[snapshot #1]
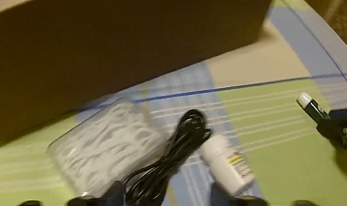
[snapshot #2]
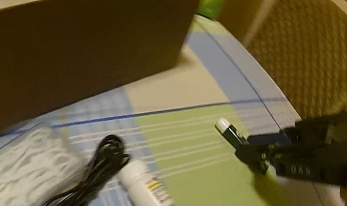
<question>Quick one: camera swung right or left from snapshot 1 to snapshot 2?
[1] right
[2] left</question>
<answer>[1]</answer>
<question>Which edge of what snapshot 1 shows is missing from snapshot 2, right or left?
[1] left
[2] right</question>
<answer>[1]</answer>
